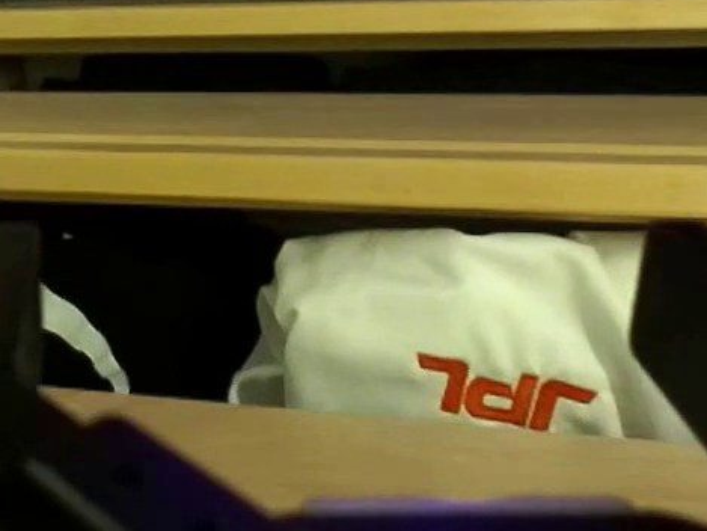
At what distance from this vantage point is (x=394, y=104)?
572 mm

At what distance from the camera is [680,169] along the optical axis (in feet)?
1.360

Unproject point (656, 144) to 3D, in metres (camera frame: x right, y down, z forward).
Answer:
(0.117, -0.049, 0.465)

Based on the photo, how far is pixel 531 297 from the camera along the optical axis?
427 mm

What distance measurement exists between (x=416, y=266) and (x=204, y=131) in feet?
0.384

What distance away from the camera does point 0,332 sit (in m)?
0.122

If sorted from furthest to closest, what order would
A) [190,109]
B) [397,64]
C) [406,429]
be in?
[397,64], [190,109], [406,429]

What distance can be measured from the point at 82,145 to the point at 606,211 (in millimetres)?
203

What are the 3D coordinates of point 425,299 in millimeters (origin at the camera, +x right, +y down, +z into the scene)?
(25, 12, 424)

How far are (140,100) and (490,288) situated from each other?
25.0 centimetres

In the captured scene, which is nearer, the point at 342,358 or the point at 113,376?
the point at 342,358

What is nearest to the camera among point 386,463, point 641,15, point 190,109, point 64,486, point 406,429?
point 64,486

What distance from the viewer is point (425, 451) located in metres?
0.407

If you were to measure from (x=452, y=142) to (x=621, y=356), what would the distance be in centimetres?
10.2

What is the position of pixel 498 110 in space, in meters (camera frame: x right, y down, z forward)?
(0.067, -0.074, 0.546)

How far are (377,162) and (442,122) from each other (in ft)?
0.323

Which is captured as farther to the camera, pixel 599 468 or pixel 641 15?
pixel 641 15

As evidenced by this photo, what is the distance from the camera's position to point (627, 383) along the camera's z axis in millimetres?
430

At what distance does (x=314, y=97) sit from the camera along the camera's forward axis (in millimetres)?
600

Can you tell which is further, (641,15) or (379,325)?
(641,15)

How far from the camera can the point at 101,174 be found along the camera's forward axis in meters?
0.433

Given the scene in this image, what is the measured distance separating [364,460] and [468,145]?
13.3 cm

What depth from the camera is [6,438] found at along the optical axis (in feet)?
0.329
